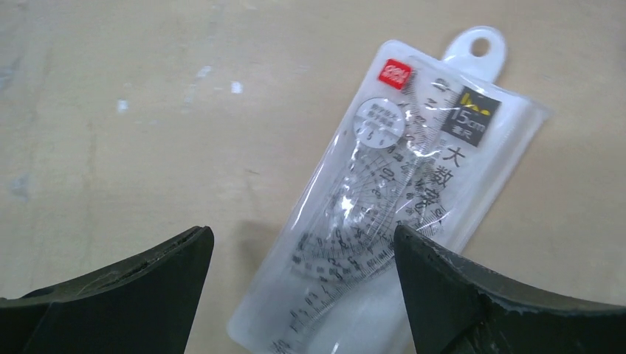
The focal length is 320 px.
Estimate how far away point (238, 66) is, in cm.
17.2
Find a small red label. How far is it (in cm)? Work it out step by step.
Location: (394, 75)
Edges: (383, 67), (407, 79)
Span in the image = sqrt((407 - 383)^2 + (79 - 67)^2) = 27 px
True span ≈ 1.4 cm
Distance = focal length * true span / span in the image = 320 * 1.4 / 27 = 16.6 cm
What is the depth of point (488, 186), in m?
0.149
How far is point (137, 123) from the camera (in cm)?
18.1
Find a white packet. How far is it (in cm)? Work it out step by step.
Location: (435, 132)
Edges: (322, 159), (463, 246)
Span in the image = sqrt((463 - 322)^2 + (246 - 159)^2) = 166 px
True span ≈ 8.0 cm
Distance = focal length * true span / span in the image = 320 * 8.0 / 166 = 15.4 cm
